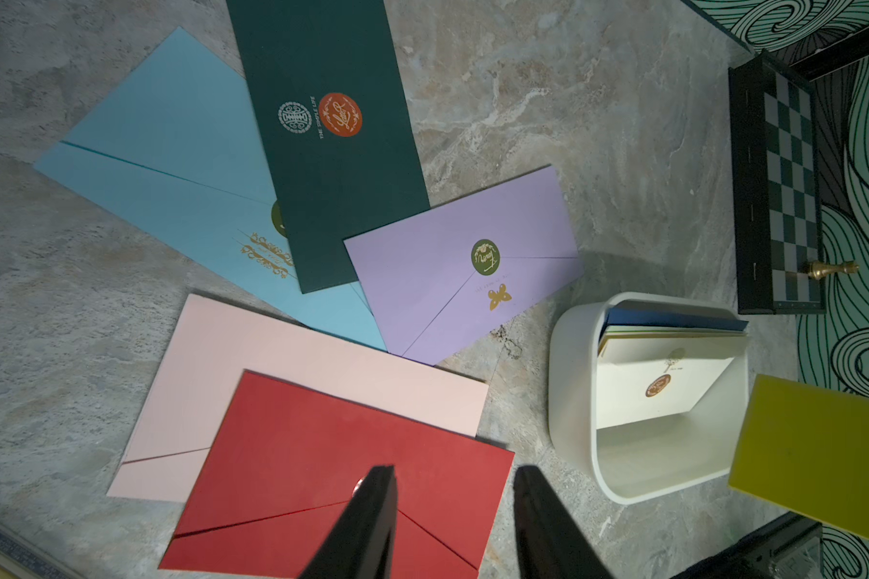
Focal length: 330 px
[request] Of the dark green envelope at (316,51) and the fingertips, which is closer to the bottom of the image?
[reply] The fingertips are nearer the bottom of the image than the dark green envelope at (316,51).
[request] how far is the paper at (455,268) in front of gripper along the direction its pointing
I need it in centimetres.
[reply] About 19.2 cm along the axis.
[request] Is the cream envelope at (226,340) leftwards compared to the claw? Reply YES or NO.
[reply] YES
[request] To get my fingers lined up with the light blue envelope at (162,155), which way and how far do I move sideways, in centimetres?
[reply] Close to 17.3 cm left.
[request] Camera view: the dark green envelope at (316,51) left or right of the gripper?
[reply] Left!
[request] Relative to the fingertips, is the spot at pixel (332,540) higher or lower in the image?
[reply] In the image, the spot at pixel (332,540) appears lower than the fingertips.
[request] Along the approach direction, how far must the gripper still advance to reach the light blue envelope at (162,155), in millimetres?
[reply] About 144 mm along the axis.
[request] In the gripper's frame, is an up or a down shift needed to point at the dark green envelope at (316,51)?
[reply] It's up.
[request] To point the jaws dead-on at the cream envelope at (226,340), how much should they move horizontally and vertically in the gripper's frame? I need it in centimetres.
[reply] Go 14.3 cm left and 2.9 cm down.
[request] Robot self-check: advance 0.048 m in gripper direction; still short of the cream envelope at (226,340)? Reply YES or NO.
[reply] YES
